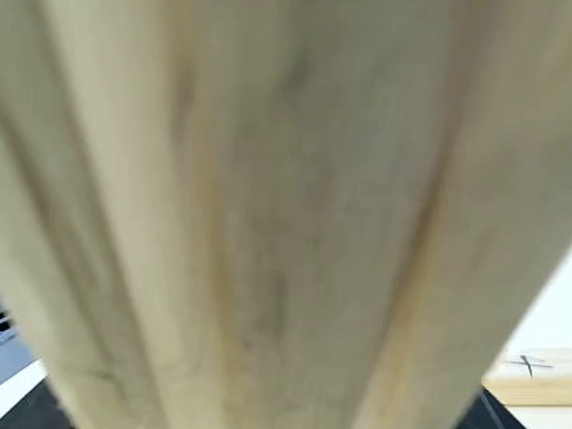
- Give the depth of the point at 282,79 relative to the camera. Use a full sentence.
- The camera depth at the point at 282,79 is 34 mm.
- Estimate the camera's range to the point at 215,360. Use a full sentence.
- The image puts the point at 215,360 at a depth of 45 mm.
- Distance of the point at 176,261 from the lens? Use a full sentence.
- From where the picture was taken, the point at 176,261 is about 40 mm away.
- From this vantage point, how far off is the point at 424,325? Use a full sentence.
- Looking through the camera, the point at 424,325 is about 44 mm away.
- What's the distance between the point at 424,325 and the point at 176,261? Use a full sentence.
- The segment joining the point at 424,325 and the point at 176,261 has a length of 27 mm.
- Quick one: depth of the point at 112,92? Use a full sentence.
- The range from the camera to the point at 112,92 is 35 mm.
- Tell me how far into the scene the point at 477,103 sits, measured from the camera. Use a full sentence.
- The z-distance from the camera to the point at 477,103 is 36 mm.
